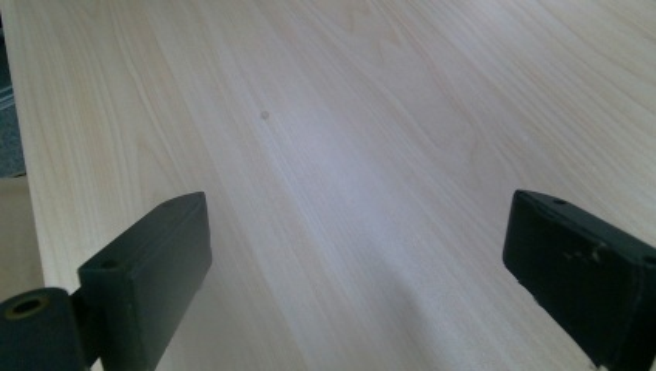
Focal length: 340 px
distance from camera to the point at (302, 173) (centimetres)? Format: JSON
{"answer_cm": 19.9}
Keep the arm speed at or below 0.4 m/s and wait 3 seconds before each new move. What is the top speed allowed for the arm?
0.4 m/s
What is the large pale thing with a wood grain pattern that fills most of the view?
A table top
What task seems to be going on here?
None clear; gripper open, holding nothing
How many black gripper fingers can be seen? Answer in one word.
Two
